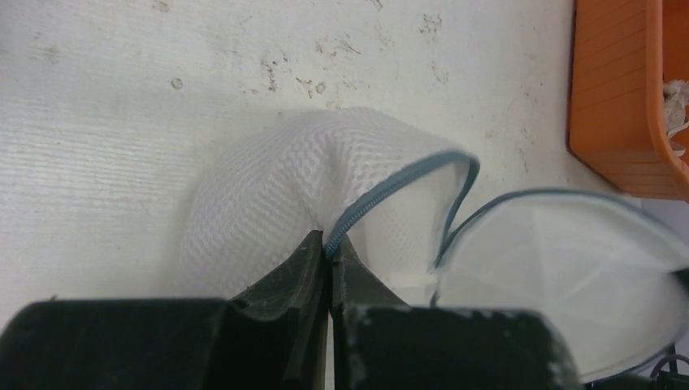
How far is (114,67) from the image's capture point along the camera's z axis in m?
0.19

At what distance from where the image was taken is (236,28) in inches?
9.05

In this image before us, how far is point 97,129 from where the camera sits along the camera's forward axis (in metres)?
0.18

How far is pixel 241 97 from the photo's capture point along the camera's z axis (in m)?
0.23

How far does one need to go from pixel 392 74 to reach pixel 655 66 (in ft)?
0.99

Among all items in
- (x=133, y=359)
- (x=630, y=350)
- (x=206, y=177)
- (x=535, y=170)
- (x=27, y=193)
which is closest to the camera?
(x=133, y=359)

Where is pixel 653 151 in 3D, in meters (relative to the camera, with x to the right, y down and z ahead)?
(0.339, -0.052, 0.379)

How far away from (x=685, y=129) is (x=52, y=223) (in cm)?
78.0

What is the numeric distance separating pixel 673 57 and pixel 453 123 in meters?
0.54

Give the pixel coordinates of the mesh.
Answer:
(276,187)

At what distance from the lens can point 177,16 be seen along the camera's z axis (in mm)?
210

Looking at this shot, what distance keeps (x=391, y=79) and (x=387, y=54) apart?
0.02m

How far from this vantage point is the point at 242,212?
195mm

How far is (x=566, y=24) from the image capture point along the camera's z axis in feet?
1.65

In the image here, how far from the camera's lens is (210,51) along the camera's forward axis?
21.9 centimetres

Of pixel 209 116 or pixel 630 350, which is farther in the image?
pixel 630 350

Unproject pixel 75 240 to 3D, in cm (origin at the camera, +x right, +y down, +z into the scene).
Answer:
(-13.4, 2.1, 17.4)

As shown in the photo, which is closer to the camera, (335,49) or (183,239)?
(183,239)
